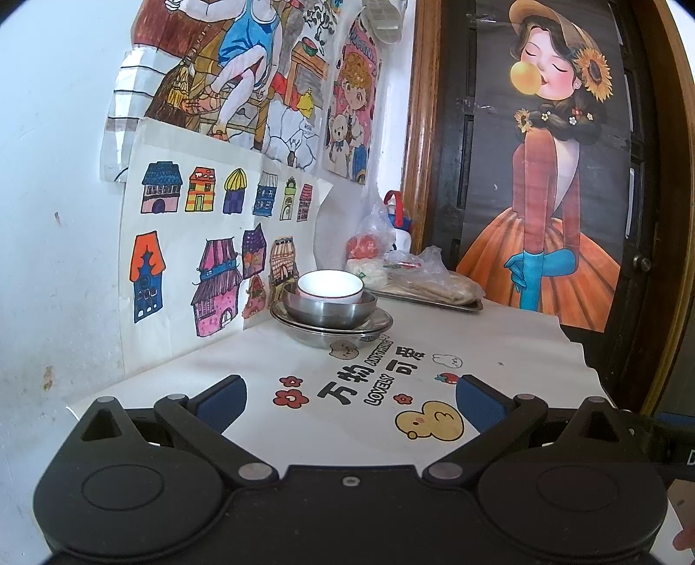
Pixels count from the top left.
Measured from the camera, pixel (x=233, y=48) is 263 millimeters away.
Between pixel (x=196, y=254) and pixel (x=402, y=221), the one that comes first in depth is pixel (x=196, y=254).
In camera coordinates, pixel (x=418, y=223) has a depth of 832 millimeters.
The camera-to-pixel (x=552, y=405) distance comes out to 302 millimeters.
